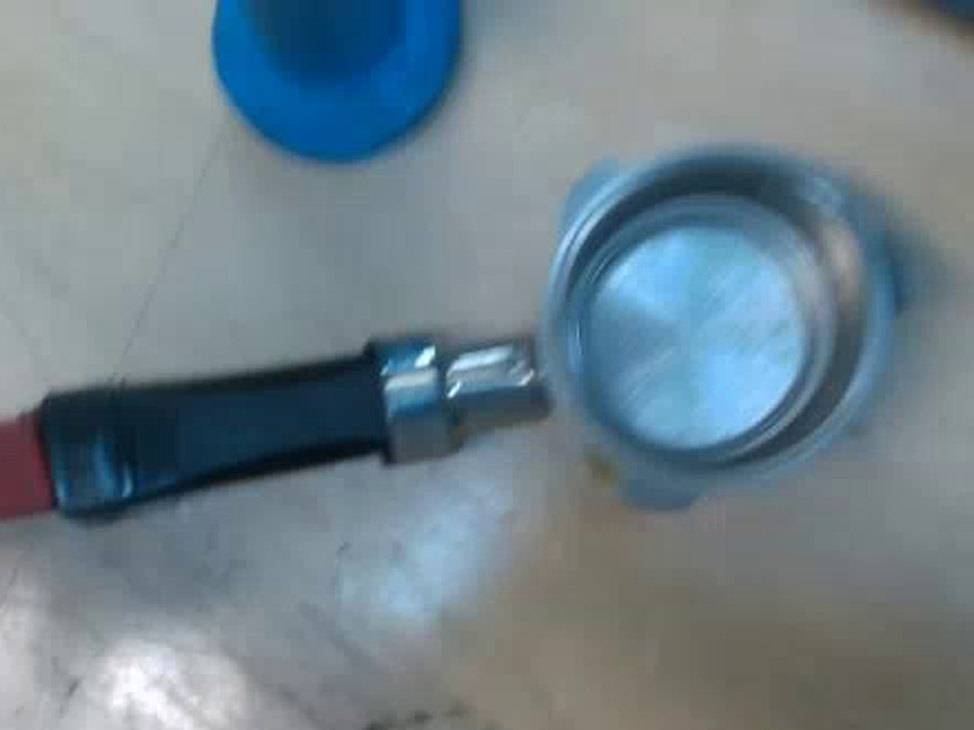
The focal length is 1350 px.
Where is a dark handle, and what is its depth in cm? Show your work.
Location: (125, 444)
Endpoints: (49, 457), (383, 410)
Apparent size = √((383 - 49)² + (457 - 410)²) = 337 px
Physical size ≈ 6.8 cm
Depth = focal length × physical size / apparent size = 1350 × 6.8 / 337 = 27.2 cm
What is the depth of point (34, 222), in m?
0.302
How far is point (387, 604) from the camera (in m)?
0.293
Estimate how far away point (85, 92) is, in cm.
29.8
